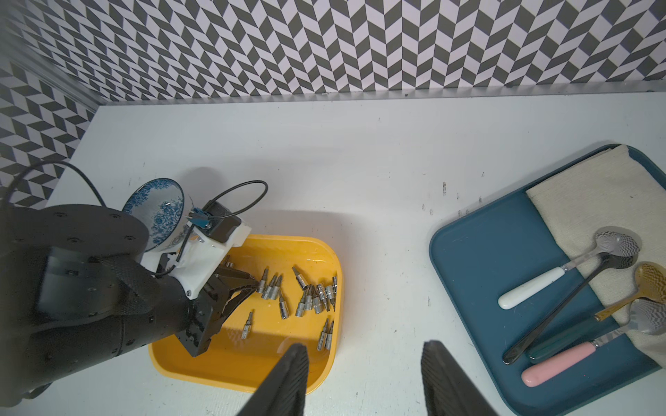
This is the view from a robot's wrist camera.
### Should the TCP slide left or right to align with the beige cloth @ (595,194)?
Right.

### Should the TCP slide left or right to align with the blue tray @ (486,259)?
Right.

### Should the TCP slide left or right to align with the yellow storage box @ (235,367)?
Left.

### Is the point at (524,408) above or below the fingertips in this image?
Below.

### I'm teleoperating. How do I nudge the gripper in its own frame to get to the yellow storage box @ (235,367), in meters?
0.144 meters to the left, 0.212 meters down, 0.123 meters forward.

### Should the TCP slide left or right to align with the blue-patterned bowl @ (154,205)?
Left.

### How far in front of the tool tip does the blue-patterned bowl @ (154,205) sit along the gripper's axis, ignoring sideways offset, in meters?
0.297 meters.

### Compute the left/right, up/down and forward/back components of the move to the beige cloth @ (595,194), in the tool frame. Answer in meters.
0.324 meters to the right, 0.026 meters down, 0.224 meters forward.

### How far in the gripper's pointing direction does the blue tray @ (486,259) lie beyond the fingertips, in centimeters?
19.5 centimeters.

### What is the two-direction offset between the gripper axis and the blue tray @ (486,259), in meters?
0.188 meters to the right, 0.103 meters down.

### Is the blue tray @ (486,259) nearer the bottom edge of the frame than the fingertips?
No.

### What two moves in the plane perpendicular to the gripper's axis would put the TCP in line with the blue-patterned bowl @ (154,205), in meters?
0.327 meters to the left, 0.076 meters down.

